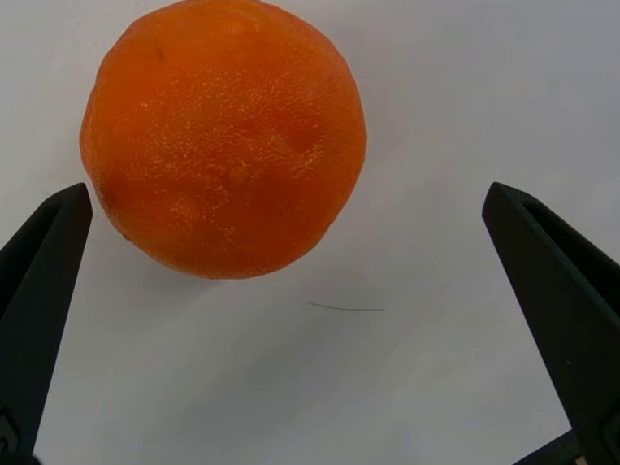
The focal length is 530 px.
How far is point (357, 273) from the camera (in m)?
0.201
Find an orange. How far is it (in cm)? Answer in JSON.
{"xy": [223, 136], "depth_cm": 11.1}
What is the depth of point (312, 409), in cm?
21.8
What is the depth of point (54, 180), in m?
0.184
